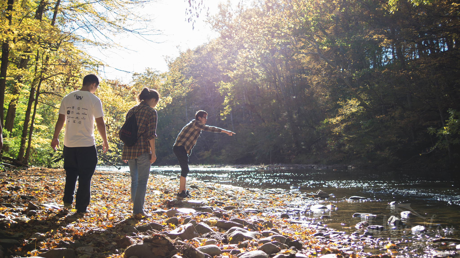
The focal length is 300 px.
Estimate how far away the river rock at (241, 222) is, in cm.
411.7
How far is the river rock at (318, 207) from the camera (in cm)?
591.0
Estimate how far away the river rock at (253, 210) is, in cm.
541.4
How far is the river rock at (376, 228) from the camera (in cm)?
419.9
